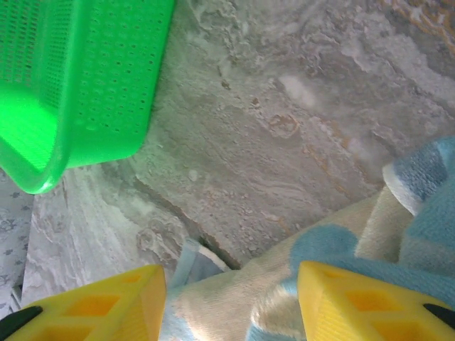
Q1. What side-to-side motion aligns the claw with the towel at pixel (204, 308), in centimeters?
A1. Left: 1.7 centimeters

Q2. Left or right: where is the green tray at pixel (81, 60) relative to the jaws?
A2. Left

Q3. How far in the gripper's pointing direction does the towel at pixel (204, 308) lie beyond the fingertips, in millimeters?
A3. 62 millimeters

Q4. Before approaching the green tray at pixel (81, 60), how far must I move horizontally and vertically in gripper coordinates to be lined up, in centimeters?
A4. Left: 9.9 centimeters and up: 6.1 centimeters

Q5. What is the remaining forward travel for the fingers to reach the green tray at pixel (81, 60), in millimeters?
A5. 129 millimeters

